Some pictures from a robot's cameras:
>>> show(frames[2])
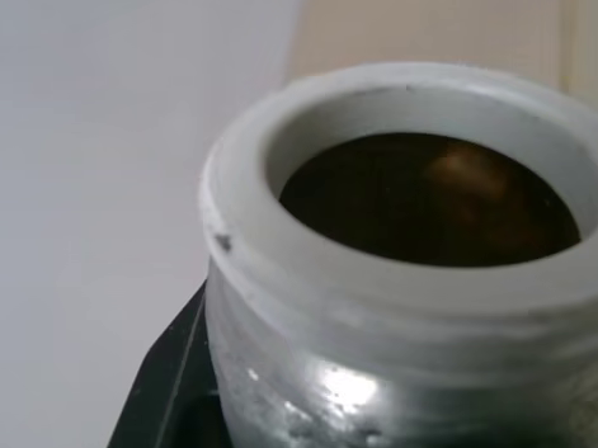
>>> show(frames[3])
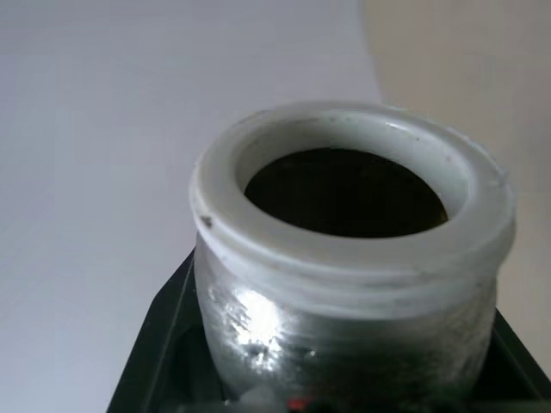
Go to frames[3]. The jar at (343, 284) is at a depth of 5.6 cm.
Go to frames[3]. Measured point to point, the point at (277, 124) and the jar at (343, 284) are 3.1 cm apart.
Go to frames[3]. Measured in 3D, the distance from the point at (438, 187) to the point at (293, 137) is 2.8 cm.
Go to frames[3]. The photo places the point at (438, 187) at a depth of 6.1 cm.
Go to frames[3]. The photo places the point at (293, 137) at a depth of 6.4 cm.
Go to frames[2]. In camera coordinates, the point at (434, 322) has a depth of 6.0 cm.
